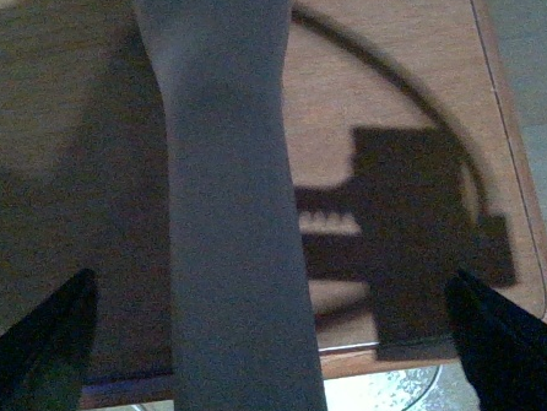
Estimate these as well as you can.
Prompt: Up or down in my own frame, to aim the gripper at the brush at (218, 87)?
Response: Shift up.

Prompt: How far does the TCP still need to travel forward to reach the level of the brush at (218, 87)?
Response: 0.6 inches from the fingertips.

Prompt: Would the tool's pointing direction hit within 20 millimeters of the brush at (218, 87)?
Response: No

